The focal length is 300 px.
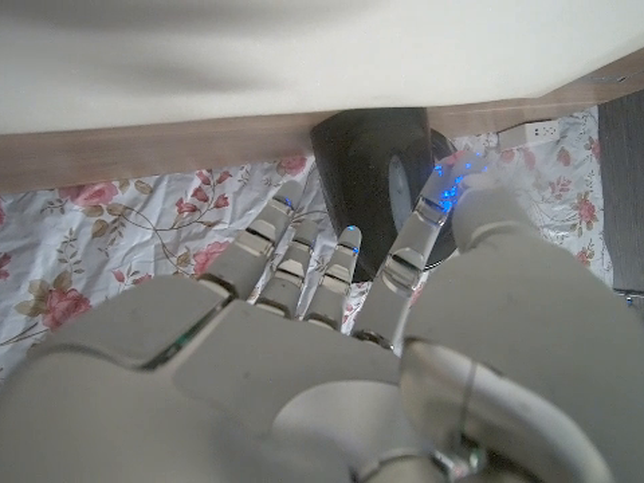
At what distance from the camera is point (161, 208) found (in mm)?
460

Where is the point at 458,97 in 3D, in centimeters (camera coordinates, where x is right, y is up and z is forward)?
(14.5, 14.0, 31.3)

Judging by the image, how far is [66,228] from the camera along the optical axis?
1.373 feet

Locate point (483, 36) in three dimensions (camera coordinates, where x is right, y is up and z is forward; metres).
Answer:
(0.112, 0.130, 0.204)

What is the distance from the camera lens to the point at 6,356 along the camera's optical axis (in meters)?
0.396

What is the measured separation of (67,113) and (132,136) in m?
0.107

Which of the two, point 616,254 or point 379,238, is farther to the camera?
point 616,254

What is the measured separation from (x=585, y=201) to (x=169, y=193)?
1.000m

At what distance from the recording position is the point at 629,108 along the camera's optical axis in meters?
1.407

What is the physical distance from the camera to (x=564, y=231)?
77.8cm

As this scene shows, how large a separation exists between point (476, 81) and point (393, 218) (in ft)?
0.481

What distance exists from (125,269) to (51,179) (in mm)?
130

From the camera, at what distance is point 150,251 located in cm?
45.4

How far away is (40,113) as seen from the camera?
0.612 feet

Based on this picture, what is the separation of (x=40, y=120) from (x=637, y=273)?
7.443ft

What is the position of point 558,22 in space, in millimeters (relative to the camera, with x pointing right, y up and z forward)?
(166, 142, 204)

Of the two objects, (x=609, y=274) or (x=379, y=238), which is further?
(x=609, y=274)

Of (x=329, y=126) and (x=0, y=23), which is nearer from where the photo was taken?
(x=0, y=23)

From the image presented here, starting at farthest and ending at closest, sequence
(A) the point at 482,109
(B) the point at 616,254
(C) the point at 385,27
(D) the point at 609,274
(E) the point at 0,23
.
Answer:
(B) the point at 616,254 > (D) the point at 609,274 > (A) the point at 482,109 > (C) the point at 385,27 > (E) the point at 0,23

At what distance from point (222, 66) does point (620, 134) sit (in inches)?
81.53

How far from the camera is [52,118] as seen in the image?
0.195 m

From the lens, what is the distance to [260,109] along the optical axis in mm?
243

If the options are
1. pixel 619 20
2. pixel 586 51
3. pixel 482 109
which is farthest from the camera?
pixel 482 109
